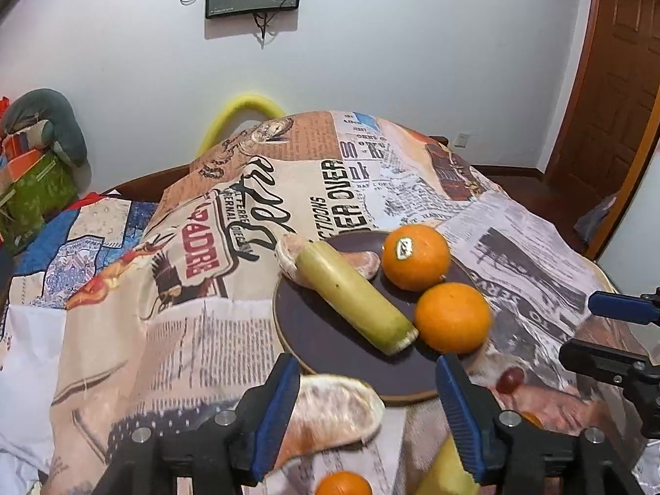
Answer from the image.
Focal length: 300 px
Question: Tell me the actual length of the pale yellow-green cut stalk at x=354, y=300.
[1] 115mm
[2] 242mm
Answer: [1] 115mm

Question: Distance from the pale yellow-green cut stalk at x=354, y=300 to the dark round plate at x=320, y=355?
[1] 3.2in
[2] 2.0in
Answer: [2] 2.0in

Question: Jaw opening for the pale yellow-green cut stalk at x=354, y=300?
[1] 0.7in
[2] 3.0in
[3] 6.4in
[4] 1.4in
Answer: [4] 1.4in

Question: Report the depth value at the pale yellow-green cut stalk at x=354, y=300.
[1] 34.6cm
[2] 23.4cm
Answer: [2] 23.4cm

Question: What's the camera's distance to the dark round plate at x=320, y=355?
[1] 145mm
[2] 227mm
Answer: [2] 227mm

